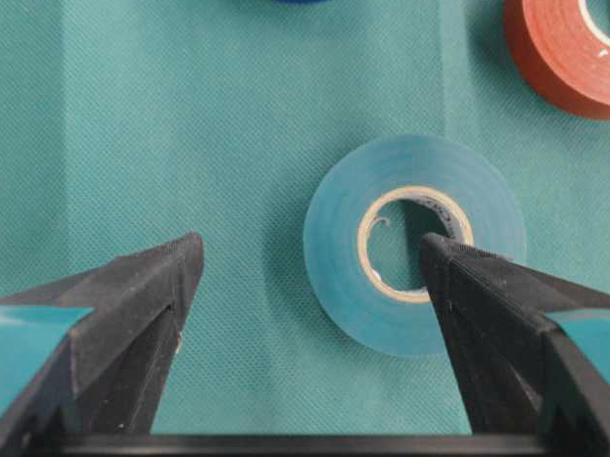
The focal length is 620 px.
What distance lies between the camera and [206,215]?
210 millimetres

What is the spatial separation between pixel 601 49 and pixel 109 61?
0.16m

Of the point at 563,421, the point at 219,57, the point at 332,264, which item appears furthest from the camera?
the point at 219,57

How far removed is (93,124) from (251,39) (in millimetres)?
62

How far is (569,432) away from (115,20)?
192 mm

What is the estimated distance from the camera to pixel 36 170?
20.7 cm

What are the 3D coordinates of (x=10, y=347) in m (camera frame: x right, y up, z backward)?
(-0.044, -0.018, -0.092)

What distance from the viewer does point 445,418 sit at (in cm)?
20.9

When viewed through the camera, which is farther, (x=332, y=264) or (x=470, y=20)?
(x=470, y=20)

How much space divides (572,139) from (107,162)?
0.16 metres

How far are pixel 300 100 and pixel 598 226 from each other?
0.368 feet

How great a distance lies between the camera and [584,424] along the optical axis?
80mm

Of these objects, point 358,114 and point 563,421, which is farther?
point 358,114

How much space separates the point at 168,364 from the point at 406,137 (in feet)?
0.34

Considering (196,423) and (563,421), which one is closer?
(563,421)

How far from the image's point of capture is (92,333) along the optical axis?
4.12 inches

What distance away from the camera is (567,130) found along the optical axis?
21.9cm

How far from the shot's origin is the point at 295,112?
21.5 centimetres

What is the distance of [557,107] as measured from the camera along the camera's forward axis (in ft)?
0.72

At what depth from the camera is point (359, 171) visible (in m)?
0.20

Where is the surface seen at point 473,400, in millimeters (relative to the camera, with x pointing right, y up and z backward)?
(34, -35, -128)

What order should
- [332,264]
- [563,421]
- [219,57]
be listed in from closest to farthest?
[563,421]
[332,264]
[219,57]

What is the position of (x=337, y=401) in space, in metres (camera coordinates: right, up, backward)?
(0.011, -0.057, -0.207)
